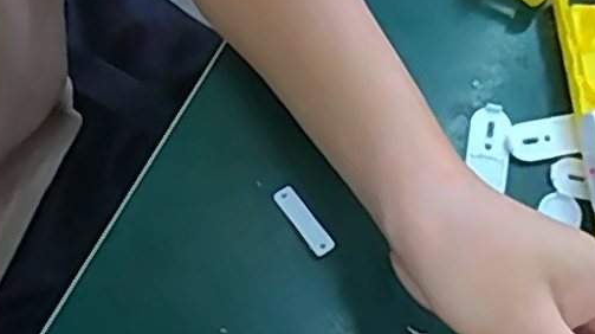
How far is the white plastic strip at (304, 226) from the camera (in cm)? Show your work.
Endpoints: (278, 190), (328, 254)
Actual size ≈ 3.7 cm
Size in pixels = √((328 - 278)² + (254 - 190)²) = 81 px
Focal length ≈ 780 px
Depth = focal length × actual size / size in pixels = 780 × 3.7 / 81 = 35.6 cm
